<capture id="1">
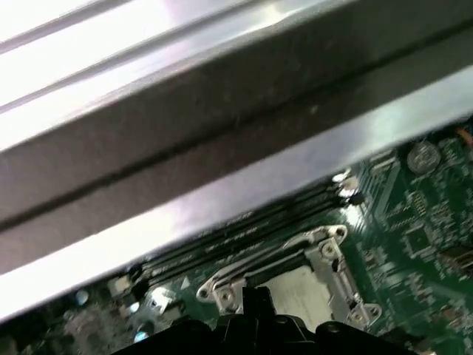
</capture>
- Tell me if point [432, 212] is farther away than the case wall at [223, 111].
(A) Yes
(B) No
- A
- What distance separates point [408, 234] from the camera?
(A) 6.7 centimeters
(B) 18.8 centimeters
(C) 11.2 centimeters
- B
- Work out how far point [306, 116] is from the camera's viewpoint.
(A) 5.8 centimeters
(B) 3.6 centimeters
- B
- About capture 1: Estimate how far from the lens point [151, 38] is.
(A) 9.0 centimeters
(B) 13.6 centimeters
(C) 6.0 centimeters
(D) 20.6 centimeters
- D
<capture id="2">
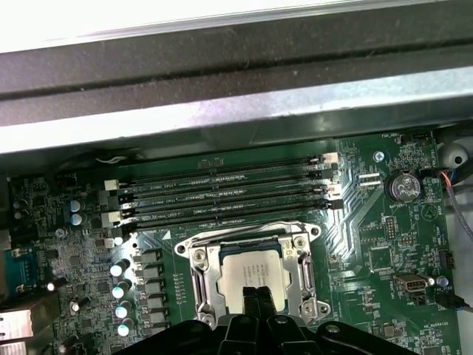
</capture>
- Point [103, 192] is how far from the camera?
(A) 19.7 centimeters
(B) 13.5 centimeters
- A
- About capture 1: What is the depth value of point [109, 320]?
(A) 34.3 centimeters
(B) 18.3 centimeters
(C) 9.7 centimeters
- B
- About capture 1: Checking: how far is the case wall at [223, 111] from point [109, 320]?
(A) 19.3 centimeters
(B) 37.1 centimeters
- A
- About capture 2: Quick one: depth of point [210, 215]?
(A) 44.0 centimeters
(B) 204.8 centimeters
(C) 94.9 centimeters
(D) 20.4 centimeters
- D
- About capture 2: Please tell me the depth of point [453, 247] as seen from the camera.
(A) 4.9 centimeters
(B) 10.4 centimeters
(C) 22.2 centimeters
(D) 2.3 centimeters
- C
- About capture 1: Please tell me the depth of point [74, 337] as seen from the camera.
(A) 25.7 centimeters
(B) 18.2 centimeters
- B
